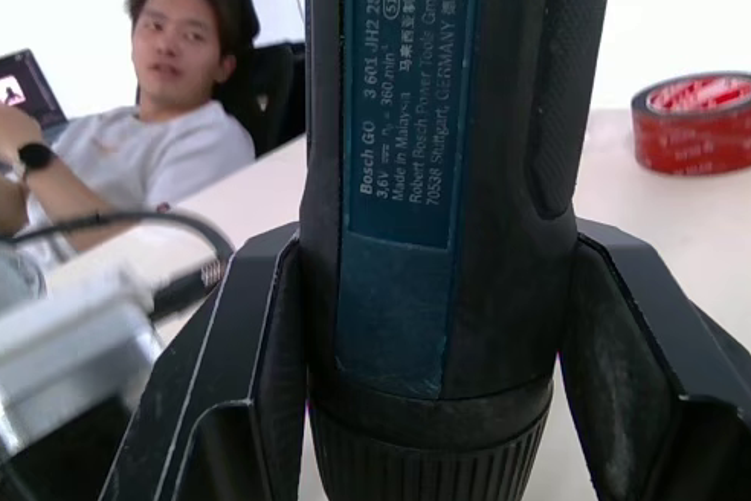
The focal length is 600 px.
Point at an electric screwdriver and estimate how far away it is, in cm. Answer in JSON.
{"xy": [454, 51], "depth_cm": 6.1}
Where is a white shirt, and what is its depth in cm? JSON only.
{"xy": [138, 164], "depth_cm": 96.3}
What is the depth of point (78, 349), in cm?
12.4
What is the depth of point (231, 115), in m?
0.999
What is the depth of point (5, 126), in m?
0.846
